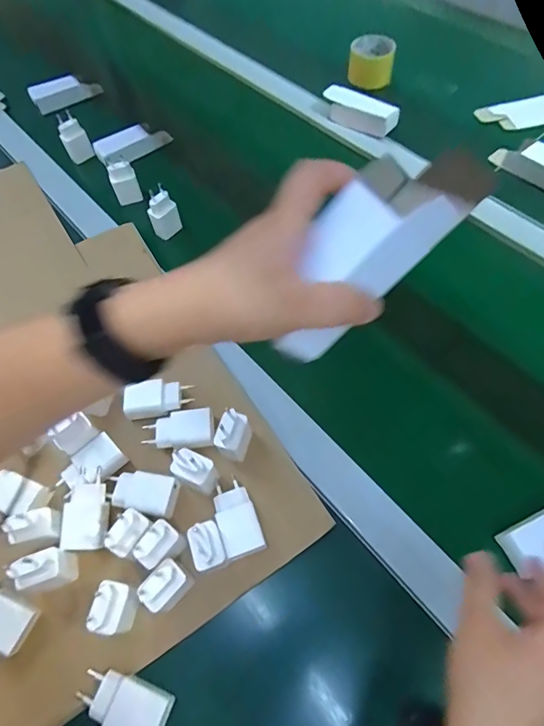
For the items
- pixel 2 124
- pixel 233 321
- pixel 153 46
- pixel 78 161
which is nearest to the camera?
pixel 233 321

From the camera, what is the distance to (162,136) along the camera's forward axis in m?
0.778

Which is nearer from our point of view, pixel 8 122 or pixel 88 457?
pixel 88 457

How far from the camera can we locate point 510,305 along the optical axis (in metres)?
0.770

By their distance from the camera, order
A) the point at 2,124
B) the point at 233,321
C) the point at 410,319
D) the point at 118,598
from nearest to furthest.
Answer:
the point at 233,321, the point at 118,598, the point at 410,319, the point at 2,124

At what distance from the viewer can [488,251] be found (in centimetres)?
73.8

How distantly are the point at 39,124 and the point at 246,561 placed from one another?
94.8 cm

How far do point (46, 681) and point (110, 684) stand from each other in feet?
0.222

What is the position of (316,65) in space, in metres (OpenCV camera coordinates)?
(0.143, -0.968, 1.434)

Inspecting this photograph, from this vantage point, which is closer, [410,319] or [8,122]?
[410,319]

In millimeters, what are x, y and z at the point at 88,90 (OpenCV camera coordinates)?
(-357, -530, 857)

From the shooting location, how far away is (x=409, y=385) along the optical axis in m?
0.601

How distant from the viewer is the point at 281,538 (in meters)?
0.449

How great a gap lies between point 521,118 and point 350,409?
0.608 m

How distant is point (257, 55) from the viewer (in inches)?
54.18

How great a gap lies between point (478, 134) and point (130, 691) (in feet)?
3.042

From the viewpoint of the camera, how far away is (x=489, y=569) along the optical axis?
28.7cm

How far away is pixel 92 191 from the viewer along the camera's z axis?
84.5cm

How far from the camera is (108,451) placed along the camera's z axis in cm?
47.2

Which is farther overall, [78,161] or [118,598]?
[78,161]

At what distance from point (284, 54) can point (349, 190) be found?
145.6 cm

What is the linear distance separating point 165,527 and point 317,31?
1.521 m

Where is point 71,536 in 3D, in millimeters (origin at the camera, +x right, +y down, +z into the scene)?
(-196, 170, 431)
